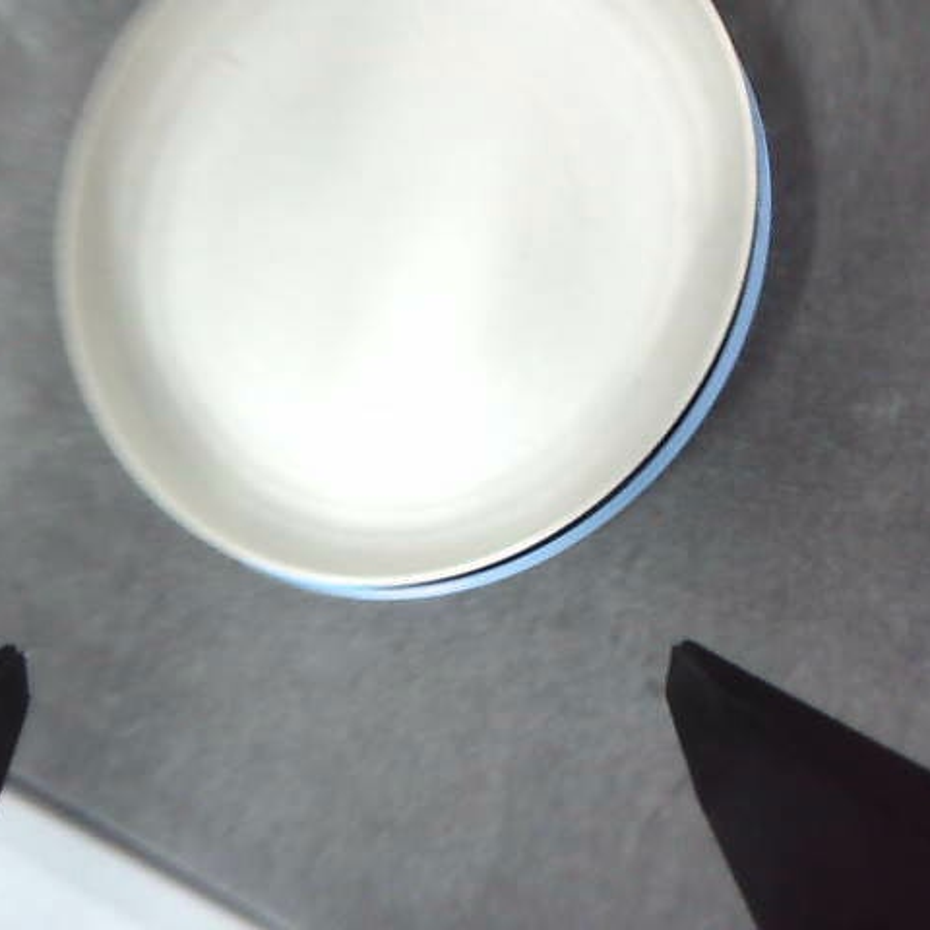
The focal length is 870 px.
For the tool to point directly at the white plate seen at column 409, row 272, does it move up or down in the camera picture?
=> up
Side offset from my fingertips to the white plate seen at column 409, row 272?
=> 19 millimeters right
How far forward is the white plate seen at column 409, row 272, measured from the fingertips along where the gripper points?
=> 170 millimeters
